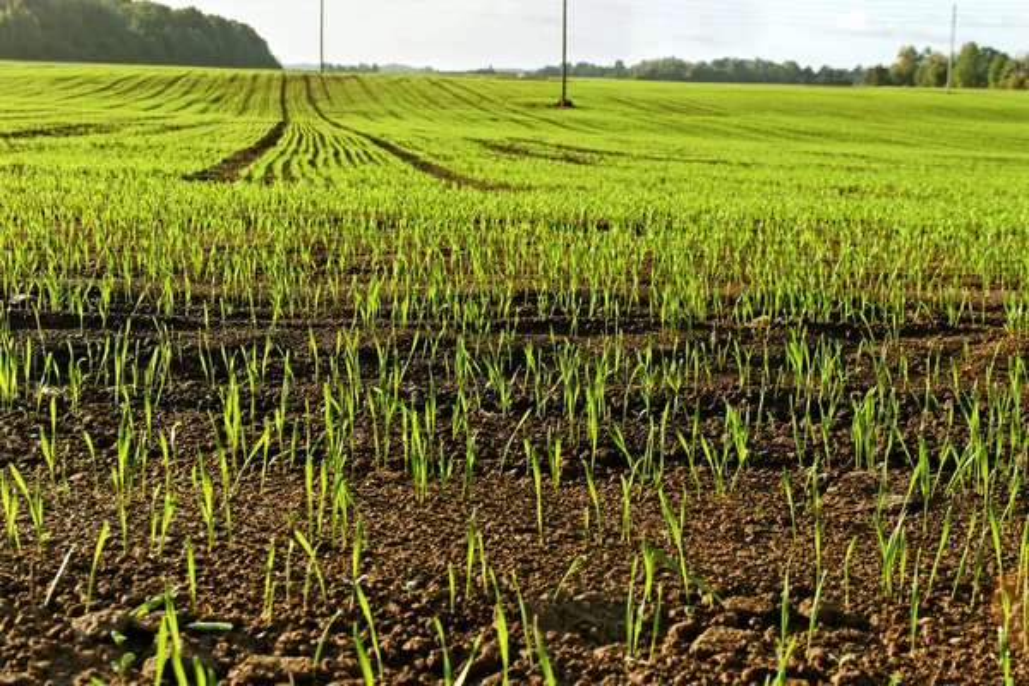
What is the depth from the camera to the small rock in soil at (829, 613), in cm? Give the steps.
Edge pixels: (796, 611), (861, 618)
Actual size across the view: about 16.0 cm
Size in the image = sqrt((861 - 796)^2 + (618 - 611)^2) = 65 px
Focal length: about 960 px
Depth = focal length * actual size / size in the image = 960 * 16.0 / 65 = 236.3 cm
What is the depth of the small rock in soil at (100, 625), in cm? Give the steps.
Edge pixels: (70, 625), (131, 623)
Actual size across the view: about 14.1 cm
Size in the image = sqrt((131 - 70)^2 + (625 - 623)^2) = 61 px
Depth = focal length * actual size / size in the image = 960 * 14.1 / 61 = 221.9 cm
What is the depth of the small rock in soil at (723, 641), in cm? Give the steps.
Edge pixels: (690, 645), (757, 636)
Actual size across the view: about 15.8 cm
Size in the image = sqrt((757 - 690)^2 + (645 - 636)^2) = 68 px
Depth = focal length * actual size / size in the image = 960 * 15.8 / 68 = 223.1 cm
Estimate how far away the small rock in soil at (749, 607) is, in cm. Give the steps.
Edge pixels: (724, 607), (773, 606)
Actual size across the view: about 12.1 cm
Size in the image = sqrt((773 - 724)^2 + (607 - 606)^2) = 49 px
Depth = focal length * actual size / size in the image = 960 * 12.1 / 49 = 237.1 cm
